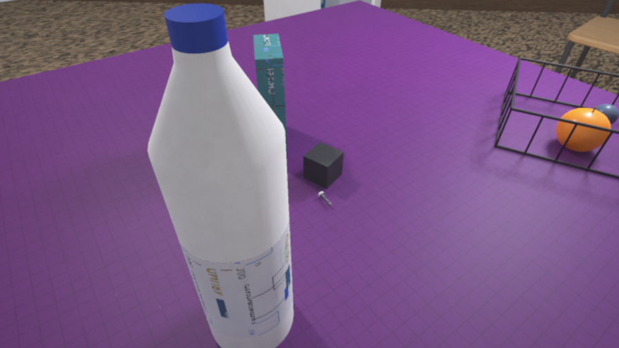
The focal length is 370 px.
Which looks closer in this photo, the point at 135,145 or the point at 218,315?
the point at 218,315

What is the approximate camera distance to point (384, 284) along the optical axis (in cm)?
42.3

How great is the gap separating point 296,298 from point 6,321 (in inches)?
12.03

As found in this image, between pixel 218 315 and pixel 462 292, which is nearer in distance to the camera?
pixel 218 315

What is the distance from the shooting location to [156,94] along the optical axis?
0.752 m

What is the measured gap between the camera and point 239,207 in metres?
0.228

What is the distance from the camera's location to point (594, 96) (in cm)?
75.6

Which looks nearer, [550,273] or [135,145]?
[550,273]

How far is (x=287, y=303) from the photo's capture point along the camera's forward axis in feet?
1.138

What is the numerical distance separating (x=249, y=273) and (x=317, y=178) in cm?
28.3

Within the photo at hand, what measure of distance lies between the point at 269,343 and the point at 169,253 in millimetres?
178

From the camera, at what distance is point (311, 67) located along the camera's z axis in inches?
33.56

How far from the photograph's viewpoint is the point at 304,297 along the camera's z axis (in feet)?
1.346

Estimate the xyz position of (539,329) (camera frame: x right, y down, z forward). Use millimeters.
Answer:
(239, 162, 384)

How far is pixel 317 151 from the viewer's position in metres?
0.541

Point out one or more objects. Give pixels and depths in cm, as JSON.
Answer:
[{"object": "block", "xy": [323, 164], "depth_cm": 51.8}, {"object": "box", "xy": [271, 74], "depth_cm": 50.9}, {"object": "bottle", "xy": [225, 183], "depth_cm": 21.2}]

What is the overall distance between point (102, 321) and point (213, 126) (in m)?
0.308

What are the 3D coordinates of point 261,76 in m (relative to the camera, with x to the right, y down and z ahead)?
(-0.067, -0.135, 0.509)
